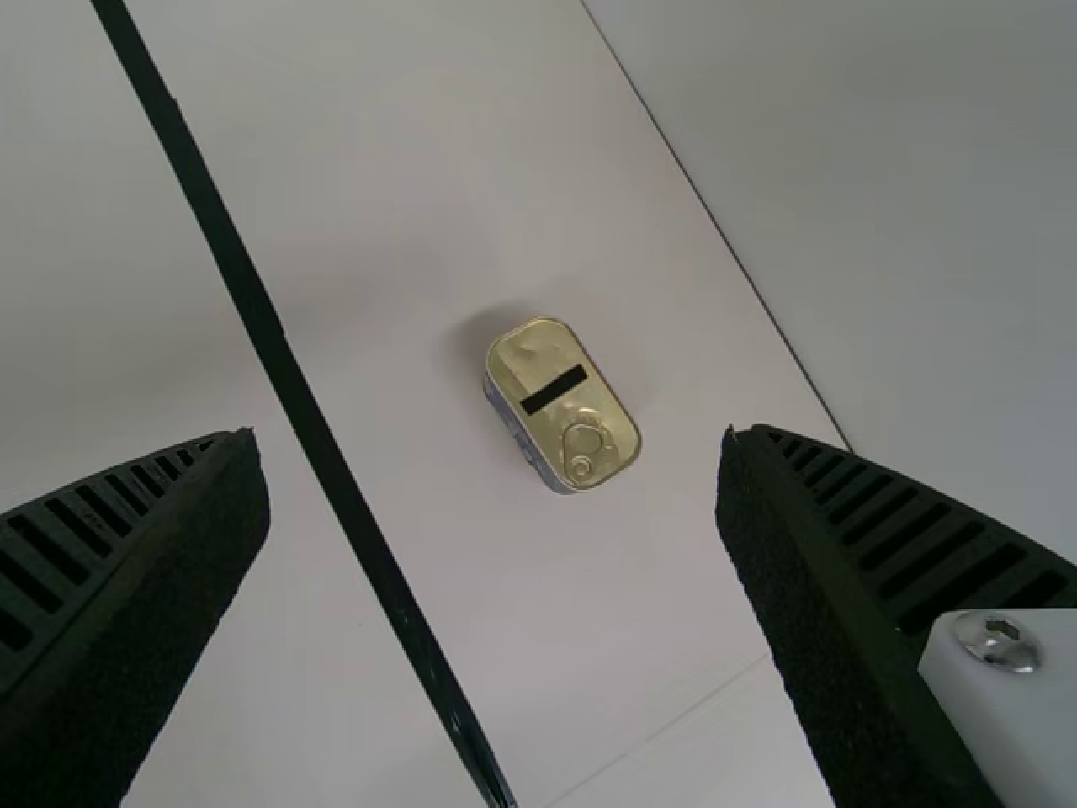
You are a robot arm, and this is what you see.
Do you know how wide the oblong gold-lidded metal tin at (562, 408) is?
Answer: Something like 6.2 cm.
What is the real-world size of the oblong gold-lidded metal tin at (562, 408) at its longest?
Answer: I'd put the oblong gold-lidded metal tin at (562, 408) at 10.0 cm.
